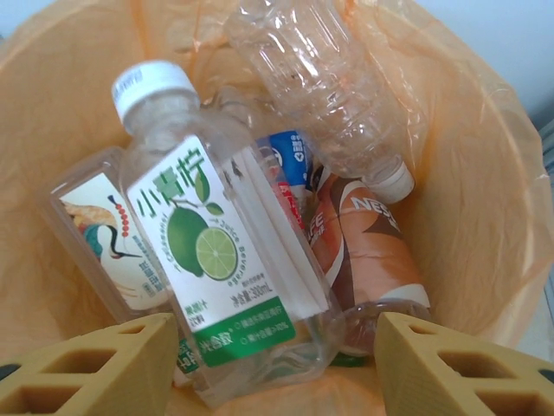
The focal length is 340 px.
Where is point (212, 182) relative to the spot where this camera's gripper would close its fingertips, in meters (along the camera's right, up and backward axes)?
(-0.026, 0.043, -0.046)

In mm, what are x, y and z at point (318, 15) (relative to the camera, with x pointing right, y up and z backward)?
(25, 109, -194)

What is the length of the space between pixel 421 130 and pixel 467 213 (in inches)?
2.53

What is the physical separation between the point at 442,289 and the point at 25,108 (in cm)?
24.4

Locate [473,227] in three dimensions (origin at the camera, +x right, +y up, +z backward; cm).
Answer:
(11.1, -1.2, -18.9)

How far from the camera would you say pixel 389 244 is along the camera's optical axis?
0.185m

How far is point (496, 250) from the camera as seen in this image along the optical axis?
6.40 inches

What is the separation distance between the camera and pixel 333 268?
7.18 inches

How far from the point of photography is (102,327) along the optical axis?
21.7 centimetres

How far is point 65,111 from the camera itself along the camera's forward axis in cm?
20.0

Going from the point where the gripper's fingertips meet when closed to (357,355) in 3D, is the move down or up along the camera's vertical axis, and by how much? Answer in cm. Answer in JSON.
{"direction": "down", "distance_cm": 4.1}

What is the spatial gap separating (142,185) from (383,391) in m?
0.129

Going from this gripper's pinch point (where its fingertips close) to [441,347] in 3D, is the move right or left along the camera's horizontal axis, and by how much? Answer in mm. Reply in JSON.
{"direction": "right", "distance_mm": 34}

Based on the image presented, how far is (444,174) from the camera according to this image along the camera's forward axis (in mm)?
219

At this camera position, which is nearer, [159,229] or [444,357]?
[444,357]

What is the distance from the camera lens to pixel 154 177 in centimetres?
15.4

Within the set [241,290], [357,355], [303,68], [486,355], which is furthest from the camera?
[303,68]

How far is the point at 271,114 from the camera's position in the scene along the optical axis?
0.260 meters

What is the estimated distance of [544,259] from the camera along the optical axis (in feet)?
0.446

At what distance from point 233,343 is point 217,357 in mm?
13

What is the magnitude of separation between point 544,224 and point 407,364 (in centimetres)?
11.3

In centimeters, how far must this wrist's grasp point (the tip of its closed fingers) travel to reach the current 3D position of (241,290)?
5.1

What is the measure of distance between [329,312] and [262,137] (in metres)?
0.137

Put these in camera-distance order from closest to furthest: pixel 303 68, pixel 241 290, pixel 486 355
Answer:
pixel 486 355 < pixel 241 290 < pixel 303 68

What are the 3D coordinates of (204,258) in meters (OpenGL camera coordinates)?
(-0.031, -0.023, -0.150)

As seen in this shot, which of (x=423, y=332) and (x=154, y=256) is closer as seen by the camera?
(x=423, y=332)

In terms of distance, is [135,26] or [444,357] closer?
[444,357]
